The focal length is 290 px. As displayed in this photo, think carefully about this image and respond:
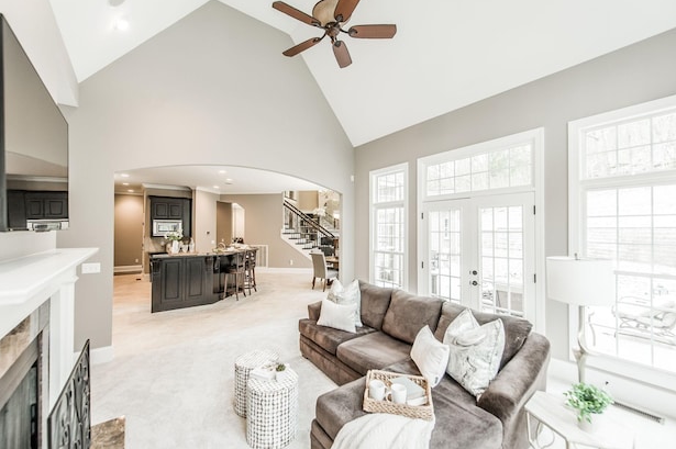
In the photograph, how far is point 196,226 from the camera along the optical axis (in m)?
8.82

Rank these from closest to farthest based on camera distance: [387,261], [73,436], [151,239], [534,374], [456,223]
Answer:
[73,436], [534,374], [456,223], [387,261], [151,239]

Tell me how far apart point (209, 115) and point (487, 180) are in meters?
4.06

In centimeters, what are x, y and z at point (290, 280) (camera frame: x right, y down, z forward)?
(-148, 175, 897)

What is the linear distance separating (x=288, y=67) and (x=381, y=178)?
2579mm

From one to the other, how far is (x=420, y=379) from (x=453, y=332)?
52 cm

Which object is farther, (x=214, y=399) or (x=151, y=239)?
(x=151, y=239)

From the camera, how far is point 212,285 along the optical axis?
20.6 ft

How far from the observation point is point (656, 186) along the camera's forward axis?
2720mm

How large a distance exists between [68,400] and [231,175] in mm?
6117

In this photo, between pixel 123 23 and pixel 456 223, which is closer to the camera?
pixel 123 23

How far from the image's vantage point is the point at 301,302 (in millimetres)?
6405

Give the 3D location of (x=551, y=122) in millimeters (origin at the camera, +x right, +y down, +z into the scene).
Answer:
(2390, -1145, 3304)

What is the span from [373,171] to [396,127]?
93cm

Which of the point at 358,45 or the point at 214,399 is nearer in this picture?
the point at 214,399

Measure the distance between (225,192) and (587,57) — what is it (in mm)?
9571

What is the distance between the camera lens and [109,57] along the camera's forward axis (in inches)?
138

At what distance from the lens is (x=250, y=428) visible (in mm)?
2132

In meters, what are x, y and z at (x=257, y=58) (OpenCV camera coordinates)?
(-1.32, -2.71, 4.75)

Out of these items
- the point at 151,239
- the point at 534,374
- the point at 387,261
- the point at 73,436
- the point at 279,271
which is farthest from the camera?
the point at 279,271

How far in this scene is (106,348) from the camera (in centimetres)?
349

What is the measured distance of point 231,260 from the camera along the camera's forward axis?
6.63 metres

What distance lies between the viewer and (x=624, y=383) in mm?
2766
